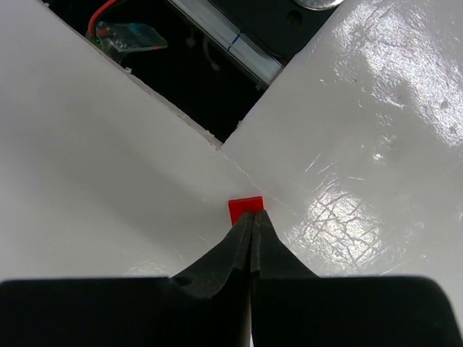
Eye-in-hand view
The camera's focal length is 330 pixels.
> lateral offset of the small red square from the gripper fingers (millimetres)?
Left 4 millimeters.
> Ignoring left-right and up-down, how far ahead of the fingers along the tool axis is the small red square (millimetres)?
9 millimeters.
